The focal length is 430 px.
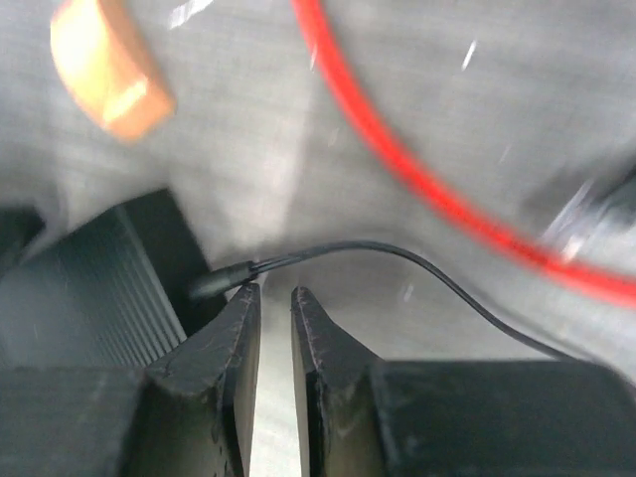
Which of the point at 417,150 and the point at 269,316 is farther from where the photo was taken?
the point at 269,316

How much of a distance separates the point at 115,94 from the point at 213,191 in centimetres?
4.4

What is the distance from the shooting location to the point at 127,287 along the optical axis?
0.457 feet

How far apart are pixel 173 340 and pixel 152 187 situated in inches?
2.24

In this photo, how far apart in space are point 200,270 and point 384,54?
0.303 feet

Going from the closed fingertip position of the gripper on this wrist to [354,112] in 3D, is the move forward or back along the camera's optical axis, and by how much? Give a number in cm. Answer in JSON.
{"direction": "back", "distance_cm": 2.4}

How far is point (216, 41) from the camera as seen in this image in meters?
0.134

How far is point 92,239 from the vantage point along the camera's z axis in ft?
0.455

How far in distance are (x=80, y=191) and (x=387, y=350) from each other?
132 millimetres

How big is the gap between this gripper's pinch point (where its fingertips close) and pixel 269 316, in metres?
0.011

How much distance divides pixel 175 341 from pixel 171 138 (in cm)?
7.0

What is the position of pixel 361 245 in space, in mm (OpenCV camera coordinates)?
(13, 2, 138)

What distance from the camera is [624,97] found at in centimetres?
11.0

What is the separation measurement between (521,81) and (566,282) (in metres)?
0.056

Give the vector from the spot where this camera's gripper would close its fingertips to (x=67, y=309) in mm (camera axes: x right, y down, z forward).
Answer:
(-77, 6, 1)

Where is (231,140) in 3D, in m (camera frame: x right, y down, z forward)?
(-0.029, -0.032, 0.141)

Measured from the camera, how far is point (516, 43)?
11.3 cm

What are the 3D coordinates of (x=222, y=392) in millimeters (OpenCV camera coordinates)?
(-15, 23, 64)

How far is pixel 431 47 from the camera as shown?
4.66 inches

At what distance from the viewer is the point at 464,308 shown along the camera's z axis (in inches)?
5.31

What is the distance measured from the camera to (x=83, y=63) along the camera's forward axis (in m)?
0.132

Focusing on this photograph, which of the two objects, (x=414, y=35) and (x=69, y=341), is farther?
(x=69, y=341)

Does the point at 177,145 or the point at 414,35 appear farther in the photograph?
the point at 177,145

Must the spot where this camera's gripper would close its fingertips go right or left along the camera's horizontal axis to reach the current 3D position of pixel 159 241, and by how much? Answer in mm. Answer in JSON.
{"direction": "left", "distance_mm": 38}

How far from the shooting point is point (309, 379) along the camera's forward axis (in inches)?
2.88
